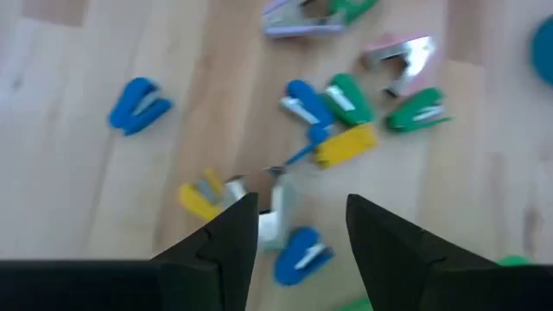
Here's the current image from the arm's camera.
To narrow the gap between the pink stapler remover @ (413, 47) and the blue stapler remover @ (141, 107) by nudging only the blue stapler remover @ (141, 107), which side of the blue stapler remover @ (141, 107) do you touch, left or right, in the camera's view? left
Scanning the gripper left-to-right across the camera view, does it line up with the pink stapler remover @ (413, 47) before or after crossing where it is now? after
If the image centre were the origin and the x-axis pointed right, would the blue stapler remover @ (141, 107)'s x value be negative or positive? negative
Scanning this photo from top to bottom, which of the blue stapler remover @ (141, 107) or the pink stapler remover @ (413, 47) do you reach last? the blue stapler remover
